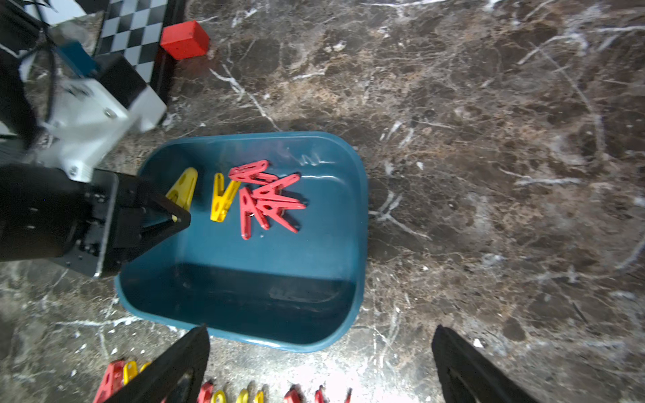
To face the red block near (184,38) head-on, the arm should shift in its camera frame up.
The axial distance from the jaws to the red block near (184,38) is 0.324 m.
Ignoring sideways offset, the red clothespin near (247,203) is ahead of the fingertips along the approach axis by 0.176 m.
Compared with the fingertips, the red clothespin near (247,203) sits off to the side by 0.086 m to the left.
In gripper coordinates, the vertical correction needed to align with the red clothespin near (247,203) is 0.028 m down.
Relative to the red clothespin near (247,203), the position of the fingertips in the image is lower.
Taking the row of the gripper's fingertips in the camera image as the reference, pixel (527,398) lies below it.
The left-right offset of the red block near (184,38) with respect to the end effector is 0.194 m to the left.
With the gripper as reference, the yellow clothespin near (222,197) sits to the left.
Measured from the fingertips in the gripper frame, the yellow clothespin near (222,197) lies 0.117 m to the left, 0.024 m down and 0.183 m forward.
